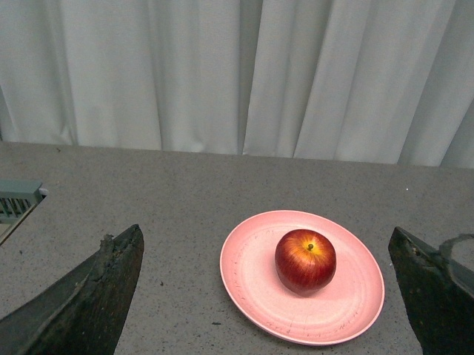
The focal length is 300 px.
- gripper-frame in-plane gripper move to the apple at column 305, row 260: right 0.075 m and down 0.200 m
